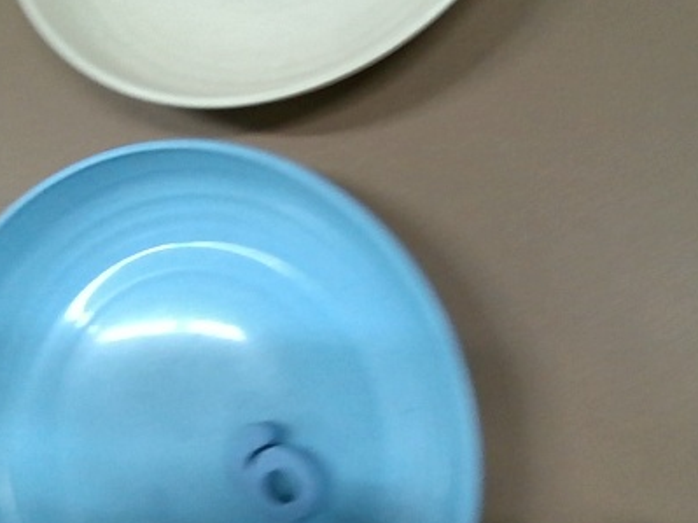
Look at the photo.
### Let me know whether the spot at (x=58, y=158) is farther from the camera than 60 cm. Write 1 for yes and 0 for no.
0

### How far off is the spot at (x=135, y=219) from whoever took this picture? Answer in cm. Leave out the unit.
22.5

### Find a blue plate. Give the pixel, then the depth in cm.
(x=20, y=333), 23.3 cm

